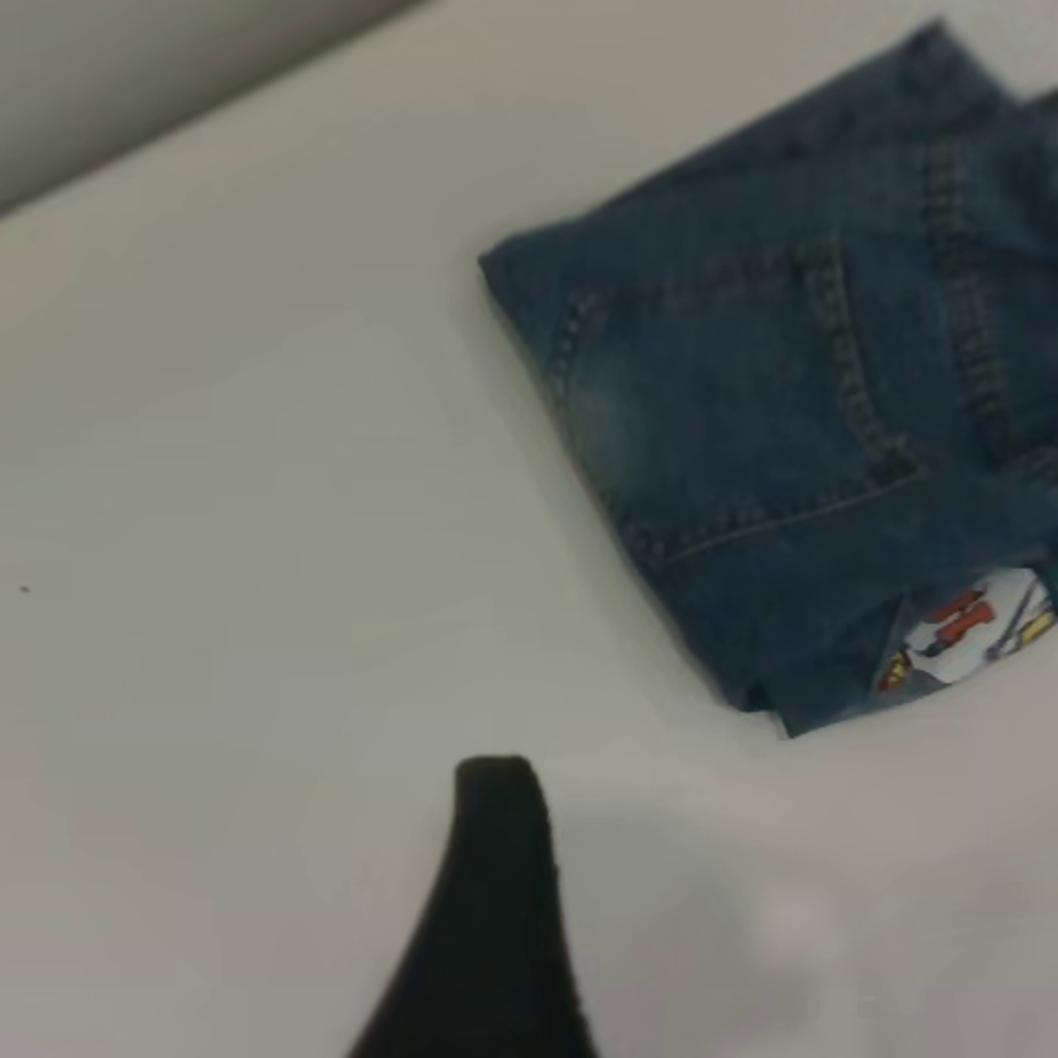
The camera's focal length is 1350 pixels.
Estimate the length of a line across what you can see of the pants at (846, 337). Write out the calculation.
Actual span ≈ 25.7 cm
Edge pixels: (741, 130), (1007, 655)
Span in pixels = √((1007 − 741)² + (655 − 130)²) = 589 px
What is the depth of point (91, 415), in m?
0.608
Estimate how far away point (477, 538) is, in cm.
56.7
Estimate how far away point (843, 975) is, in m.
0.495
